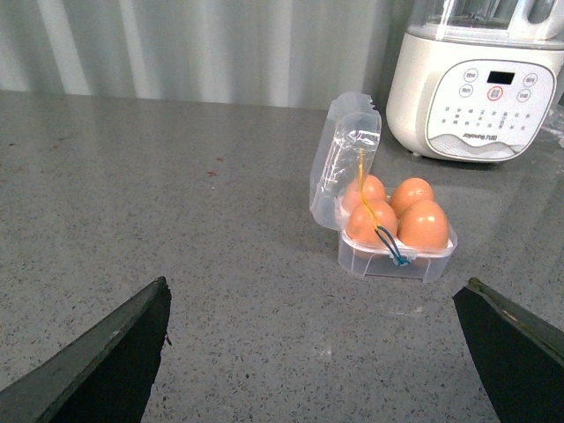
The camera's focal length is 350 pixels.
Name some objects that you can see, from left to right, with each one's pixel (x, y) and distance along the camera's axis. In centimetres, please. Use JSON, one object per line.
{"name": "clear plastic egg carton", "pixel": [352, 129], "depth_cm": 25.1}
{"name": "brown egg", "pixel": [359, 227], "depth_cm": 29.1}
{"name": "brown egg", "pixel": [373, 188], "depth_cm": 32.0}
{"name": "brown egg", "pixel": [411, 190], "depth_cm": 32.4}
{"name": "brown egg", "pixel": [424, 224], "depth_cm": 28.5}
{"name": "white blender", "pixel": [474, 80], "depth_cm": 44.3}

